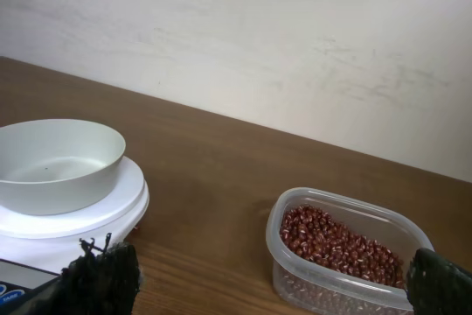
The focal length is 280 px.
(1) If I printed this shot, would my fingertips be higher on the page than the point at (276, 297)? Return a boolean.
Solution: True.
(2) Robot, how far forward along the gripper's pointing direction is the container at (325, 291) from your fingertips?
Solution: 10 cm or so.
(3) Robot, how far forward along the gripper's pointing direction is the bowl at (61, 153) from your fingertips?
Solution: 22 cm or so.
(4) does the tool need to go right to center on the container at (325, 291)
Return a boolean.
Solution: True
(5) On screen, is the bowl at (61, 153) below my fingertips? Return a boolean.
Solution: False.
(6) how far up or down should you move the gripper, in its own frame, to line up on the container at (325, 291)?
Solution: Move the gripper 13 cm down.
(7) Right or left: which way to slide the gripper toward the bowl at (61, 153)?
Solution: The bowl at (61, 153)? left.
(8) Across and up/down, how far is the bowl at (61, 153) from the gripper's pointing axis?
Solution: You'd move 24 cm left and 6 cm down.
